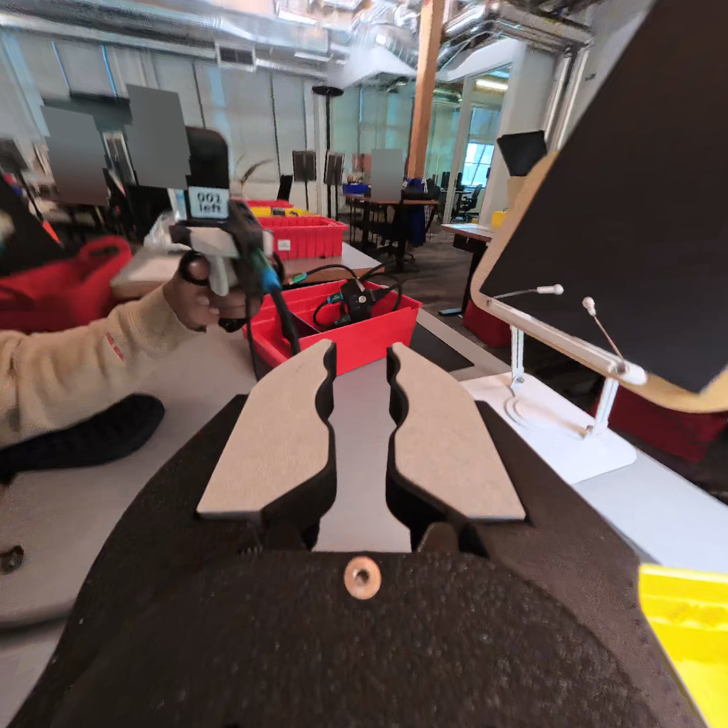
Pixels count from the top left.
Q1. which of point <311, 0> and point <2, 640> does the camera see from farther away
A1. point <311, 0>

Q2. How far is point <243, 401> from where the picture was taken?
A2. 91 mm

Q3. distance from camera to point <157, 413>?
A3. 440 mm

